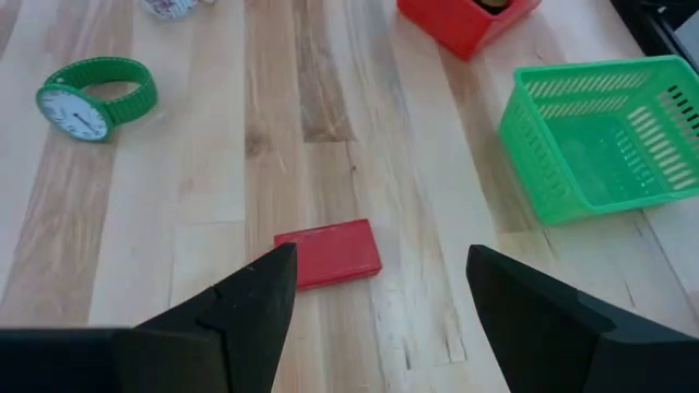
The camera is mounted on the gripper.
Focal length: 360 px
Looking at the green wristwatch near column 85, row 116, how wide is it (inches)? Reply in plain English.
2.7 inches or so.

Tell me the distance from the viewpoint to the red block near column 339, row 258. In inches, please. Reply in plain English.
Estimated at 8.6 inches.

